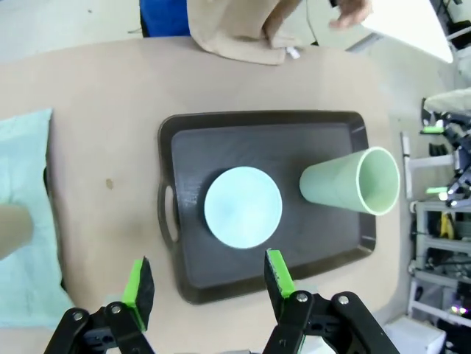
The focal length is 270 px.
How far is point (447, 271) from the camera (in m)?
1.438
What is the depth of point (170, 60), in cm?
40.7
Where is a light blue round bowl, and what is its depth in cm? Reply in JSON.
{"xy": [243, 206], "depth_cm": 37.5}
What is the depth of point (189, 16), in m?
0.357
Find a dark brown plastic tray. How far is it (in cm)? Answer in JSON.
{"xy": [191, 147], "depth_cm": 41.0}
